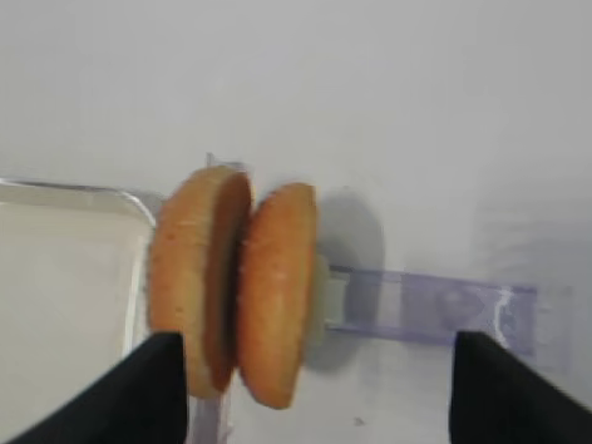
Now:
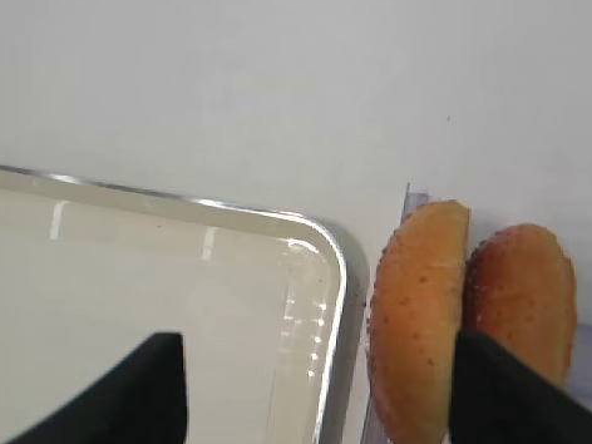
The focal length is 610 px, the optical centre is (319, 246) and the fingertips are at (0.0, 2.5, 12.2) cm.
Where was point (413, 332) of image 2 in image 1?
[165, 285]
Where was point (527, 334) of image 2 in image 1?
[273, 279]
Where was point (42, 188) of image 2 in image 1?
out of view
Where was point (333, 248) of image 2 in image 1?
[149, 219]
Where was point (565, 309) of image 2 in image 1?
[306, 255]
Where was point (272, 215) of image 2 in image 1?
[89, 190]
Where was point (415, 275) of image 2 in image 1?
[166, 233]
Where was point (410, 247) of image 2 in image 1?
[169, 209]
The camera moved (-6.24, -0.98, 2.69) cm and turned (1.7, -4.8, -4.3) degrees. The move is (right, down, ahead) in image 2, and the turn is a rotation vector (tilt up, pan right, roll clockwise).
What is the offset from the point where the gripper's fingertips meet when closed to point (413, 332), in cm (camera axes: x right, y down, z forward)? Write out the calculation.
Match in image 1: (165, 285)
Lens distortion: small
Without the rotation = (165, 285) rotated by (-1.7, 4.8, 4.3) degrees = (215, 293)
Shift in x = 215 - 413 = -198 px
Pixels from centre = 215 - 319 = -104 px
Depth = (focal length · move right - pixels from centre · move ahead) / shift = (610 · (-6.24) - (-104) · 2.69) / (-198) = (-3806.4 - (-279.76)) / (-198) = -3526.64 / (-198) = 17.8 cm
Right of the camera = (x - centre x) · depth / focal length = (413 - 319) · 17.8 / 610 = 2.7 cm
Down from the camera = (y - centre y) · depth / focal length = (332 - 246) · 17.8 / 610 = 2.5 cm
Offset = (right, down, depth) - fingertips = (2.7, 2.5, 17.8) - (0.0, 2.5, 12.2) = (2.7, 0.0, 5.6) cm
If I closed now, would that point be between the fingertips? no
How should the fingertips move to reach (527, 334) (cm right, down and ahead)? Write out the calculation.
Match in image 1: (273, 279)
Lens distortion: small
Without the rotation = (273, 279) rotated by (-1.7, 4.8, 4.3) degrees = (321, 295)
Shift in x = 321 - 527 = -206 px
Pixels from centre = 321 - 319 = 2 px
Depth = (focal length · move right - pixels from centre · move ahead) / shift = (610 · (-6.24) - 2 · 2.69) / (-206) = (-3806.4 - 5.38) / (-206) = -3811.78 / (-206) = 18.5 cm
Right of the camera = (x - centre x) · depth / focal length = (527 - 319) · 18.5 / 610 = 6.3 cm
Down from the camera = (y - centre y) · depth / focal length = (334 - 246) · 18.5 / 610 = 2.7 cm
Offset = (right, down, depth) - fingertips = (6.3, 2.7, 18.5) - (0.0, 2.5, 12.2) = (6.3, 0.2, 6.3) cm
If I closed now, would that point be between the fingertips? no
